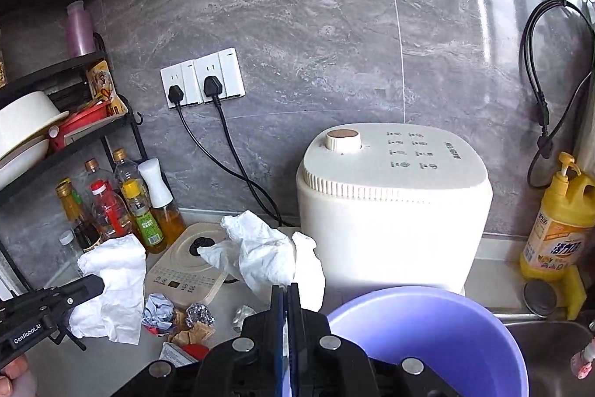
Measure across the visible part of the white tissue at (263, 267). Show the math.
Actual span ≈ 3.6 cm
Opposite edges: (253, 292), (279, 231)
Span in the image = √((279 - 253)² + (292 - 231)²) = 66 px
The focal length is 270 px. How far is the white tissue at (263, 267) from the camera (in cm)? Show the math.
Distance = focal length · actual span / span in the image = 270 · 3.6 / 66 = 14.7 cm
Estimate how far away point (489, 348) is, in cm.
16.1
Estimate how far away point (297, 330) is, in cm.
8.6
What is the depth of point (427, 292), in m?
0.210
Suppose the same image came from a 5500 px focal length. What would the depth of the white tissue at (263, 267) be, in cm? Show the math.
Distance = focal length · actual span / span in the image = 5500 · 3.6 / 66 = 300.0 cm
